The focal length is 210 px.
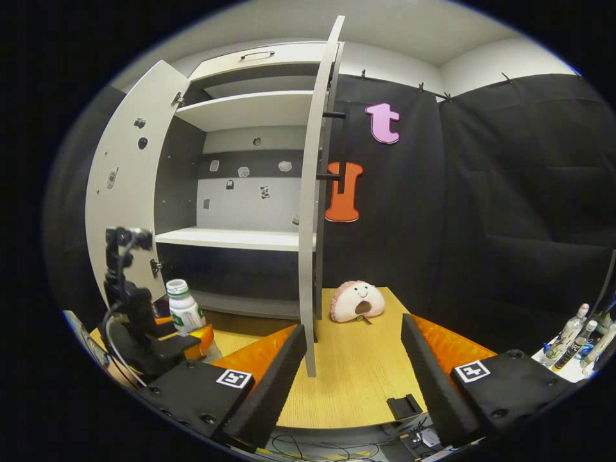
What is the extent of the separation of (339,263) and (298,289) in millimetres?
349

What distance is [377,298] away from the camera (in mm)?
711

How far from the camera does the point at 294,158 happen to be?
0.75 meters

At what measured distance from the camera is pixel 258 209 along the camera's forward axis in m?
0.78

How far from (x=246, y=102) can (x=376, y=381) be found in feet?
3.21

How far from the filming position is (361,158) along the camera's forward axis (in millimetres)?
913

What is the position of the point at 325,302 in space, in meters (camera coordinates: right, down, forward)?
(0.069, 0.357, 0.848)

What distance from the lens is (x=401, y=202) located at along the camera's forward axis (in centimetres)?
93.5

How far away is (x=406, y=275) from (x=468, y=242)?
1.300ft

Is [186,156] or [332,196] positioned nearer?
[186,156]

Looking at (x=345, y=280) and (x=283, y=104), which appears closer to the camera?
(x=283, y=104)

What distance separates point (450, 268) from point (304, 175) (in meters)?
1.06

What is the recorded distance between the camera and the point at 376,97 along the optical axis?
869 millimetres

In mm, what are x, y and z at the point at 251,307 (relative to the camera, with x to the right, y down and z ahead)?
(-181, 257, 569)

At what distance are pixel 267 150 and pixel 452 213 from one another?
973mm

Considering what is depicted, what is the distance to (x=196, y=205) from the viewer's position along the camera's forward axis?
2.543ft

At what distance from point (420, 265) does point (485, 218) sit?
1.506ft

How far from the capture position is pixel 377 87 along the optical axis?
86.2 cm

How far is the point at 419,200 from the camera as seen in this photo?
92.9cm

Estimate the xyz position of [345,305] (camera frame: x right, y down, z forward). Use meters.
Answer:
(0.127, 0.302, 0.681)

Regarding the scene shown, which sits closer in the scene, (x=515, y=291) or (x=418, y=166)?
(x=515, y=291)
